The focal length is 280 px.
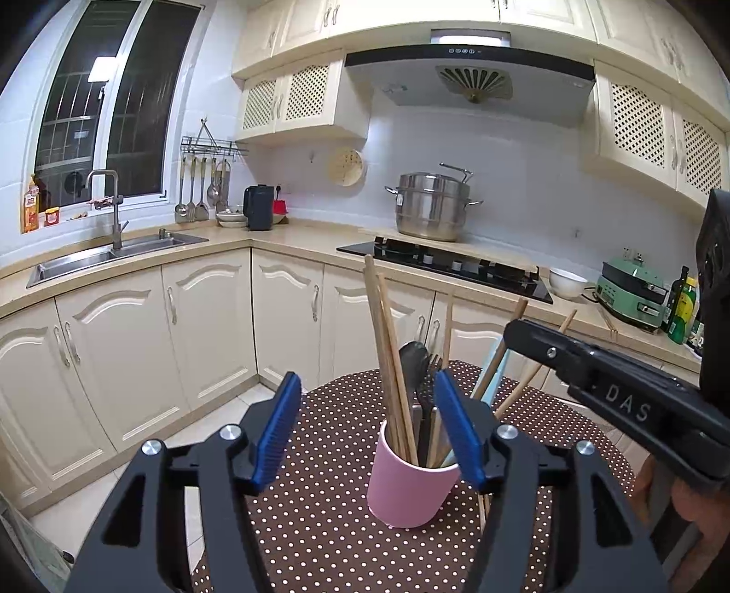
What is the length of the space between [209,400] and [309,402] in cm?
102.7

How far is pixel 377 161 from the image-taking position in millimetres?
1405

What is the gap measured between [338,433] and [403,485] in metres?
0.17

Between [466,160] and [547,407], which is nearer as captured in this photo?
[547,407]

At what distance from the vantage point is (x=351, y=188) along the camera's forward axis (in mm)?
1520

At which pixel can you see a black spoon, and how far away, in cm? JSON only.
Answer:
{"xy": [412, 361], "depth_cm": 25.2}

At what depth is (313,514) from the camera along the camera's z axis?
223mm

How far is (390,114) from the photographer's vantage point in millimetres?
1293

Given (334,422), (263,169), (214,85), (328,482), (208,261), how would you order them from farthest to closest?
(263,169) → (214,85) → (208,261) → (334,422) → (328,482)

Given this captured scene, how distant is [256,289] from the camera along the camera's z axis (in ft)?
4.00

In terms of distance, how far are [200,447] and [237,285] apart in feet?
3.98

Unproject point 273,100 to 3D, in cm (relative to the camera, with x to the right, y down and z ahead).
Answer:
(-51.0, -110.1, 124.9)

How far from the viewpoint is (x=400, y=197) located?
3.379 ft

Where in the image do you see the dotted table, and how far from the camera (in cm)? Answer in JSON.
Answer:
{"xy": [318, 526], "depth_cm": 20.8}

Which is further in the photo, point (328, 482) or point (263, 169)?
point (263, 169)

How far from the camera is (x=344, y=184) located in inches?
59.37

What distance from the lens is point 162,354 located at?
2.842 ft

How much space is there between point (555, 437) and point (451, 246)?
71.1 centimetres

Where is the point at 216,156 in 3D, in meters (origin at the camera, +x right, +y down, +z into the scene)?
(-0.890, -0.847, 1.384)
